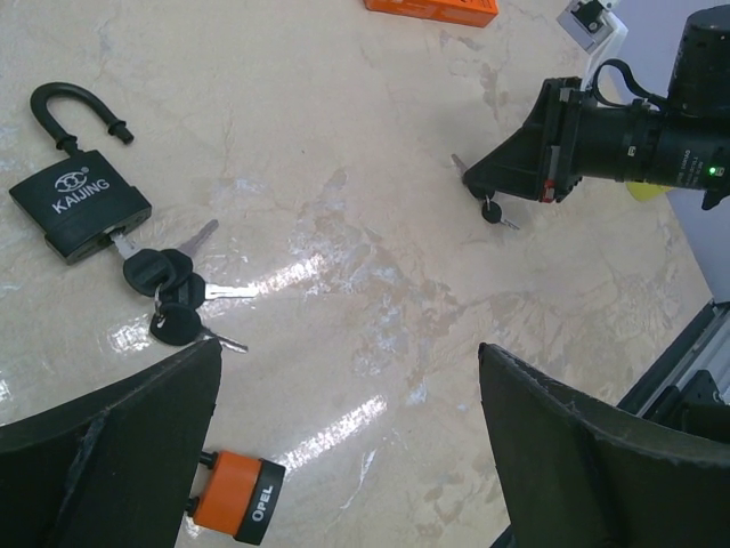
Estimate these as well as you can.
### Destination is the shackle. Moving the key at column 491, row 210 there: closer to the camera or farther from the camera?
Closer.

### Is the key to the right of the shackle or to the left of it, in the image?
Right.

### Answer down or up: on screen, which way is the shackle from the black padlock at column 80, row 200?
Up.

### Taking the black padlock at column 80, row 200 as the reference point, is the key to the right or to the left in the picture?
Right.

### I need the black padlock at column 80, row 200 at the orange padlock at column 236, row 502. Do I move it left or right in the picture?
Right.

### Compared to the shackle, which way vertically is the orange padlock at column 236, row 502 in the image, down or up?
Down.

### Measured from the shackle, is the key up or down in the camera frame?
Down.

